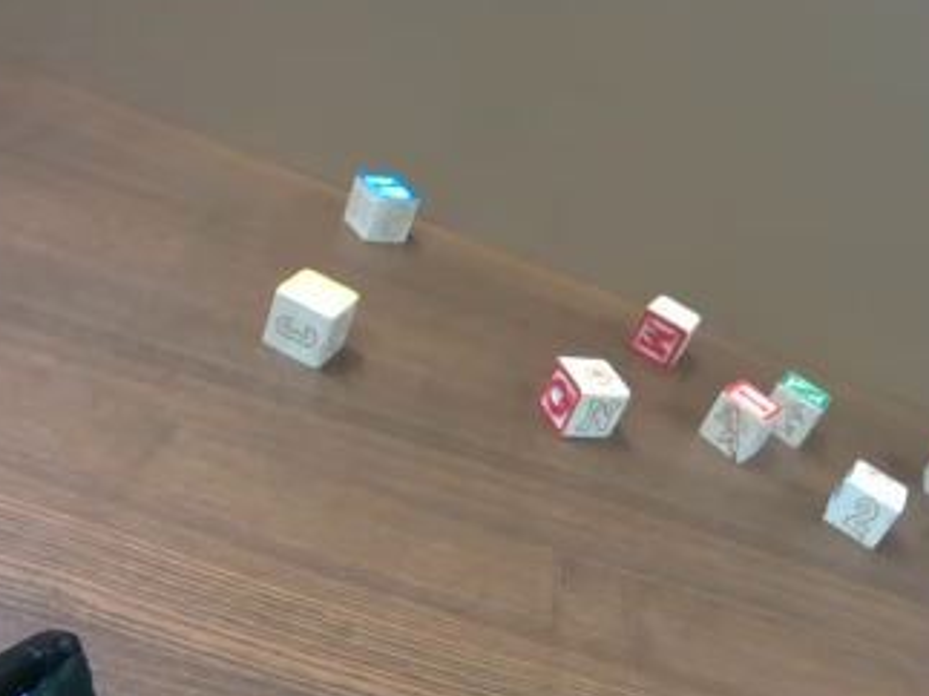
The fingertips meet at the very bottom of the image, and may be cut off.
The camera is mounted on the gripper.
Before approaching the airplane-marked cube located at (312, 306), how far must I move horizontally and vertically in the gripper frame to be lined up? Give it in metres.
Left by 0.109 metres, down by 0.095 metres.
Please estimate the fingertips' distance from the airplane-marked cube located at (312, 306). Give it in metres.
~0.348 metres.
